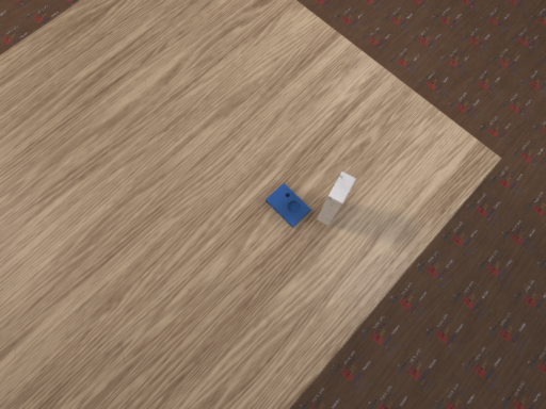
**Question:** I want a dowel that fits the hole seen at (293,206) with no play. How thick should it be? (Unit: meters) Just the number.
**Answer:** 0.021

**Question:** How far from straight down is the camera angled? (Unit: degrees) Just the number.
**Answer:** 18

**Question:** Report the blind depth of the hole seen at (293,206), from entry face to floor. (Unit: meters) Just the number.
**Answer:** 0.005

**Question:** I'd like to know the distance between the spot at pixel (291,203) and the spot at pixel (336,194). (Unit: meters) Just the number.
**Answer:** 0.125

